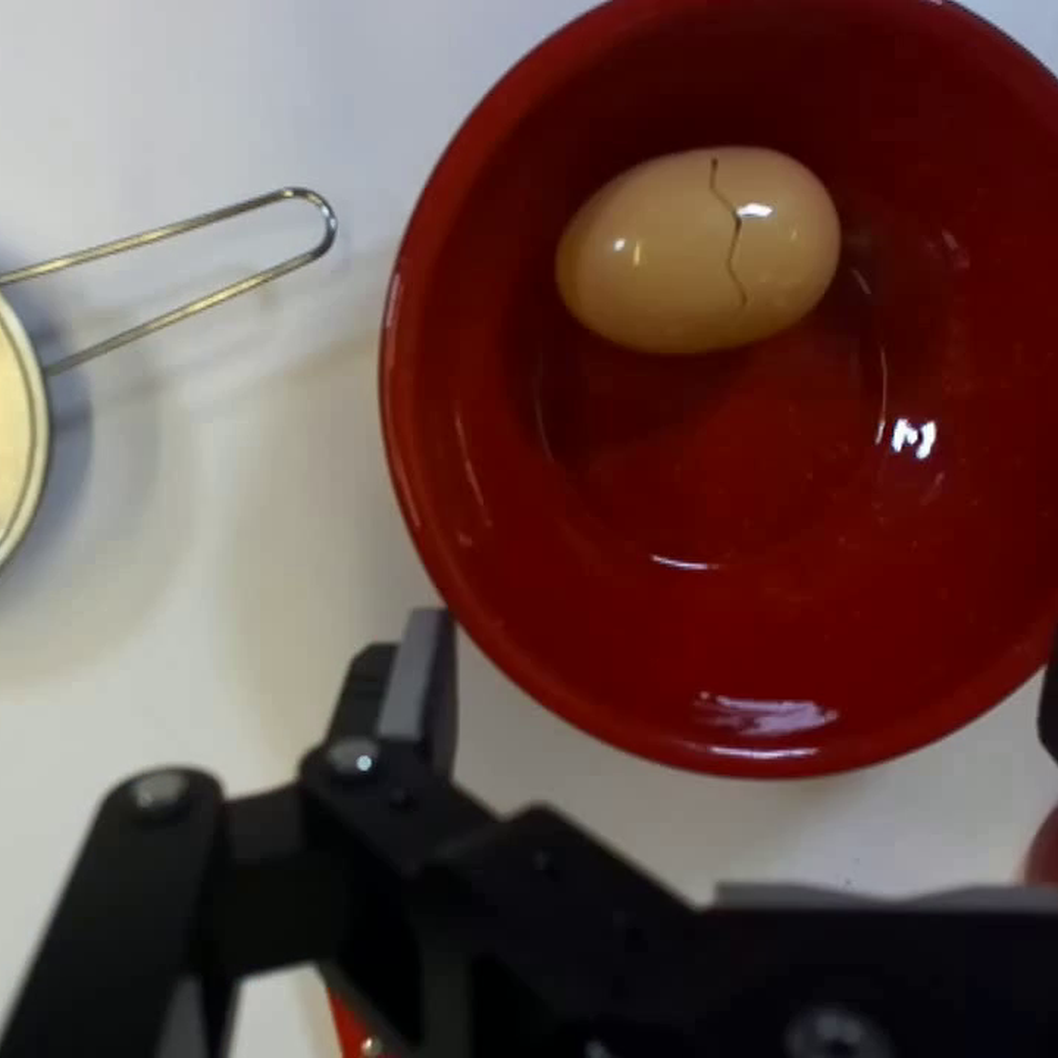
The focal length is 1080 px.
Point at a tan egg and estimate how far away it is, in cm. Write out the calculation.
Pixel: (698, 249)
Endpoints: (556, 271), (841, 230)
Span in the image = √((841 − 556)² + (271 − 230)²) = 288 px
Actual span ≈ 5.8 cm
Depth = focal length × actual span / span in the image = 1080 × 5.8 / 288 = 21.8 cm
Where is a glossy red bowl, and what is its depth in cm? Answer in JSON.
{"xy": [779, 631], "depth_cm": 24.6}
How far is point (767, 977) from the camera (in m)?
0.078
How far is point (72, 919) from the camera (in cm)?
9.2
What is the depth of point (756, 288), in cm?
21.2
